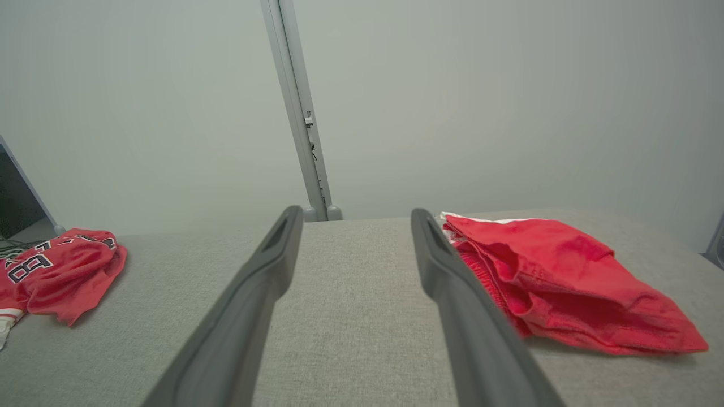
| depth at the spot at pixel [281, 77] | 64 centimeters |
| the spot at pixel [158, 125] to the spot at pixel [449, 34] depth separation | 18 centimeters |
| depth reading for the spot at pixel [623, 127] | 58 centimeters |
| measured distance the spot at pixel [267, 122] to the spot at pixel [623, 127] | 82 centimeters |
| camera range to the spot at pixel [267, 122] | 69 centimeters |
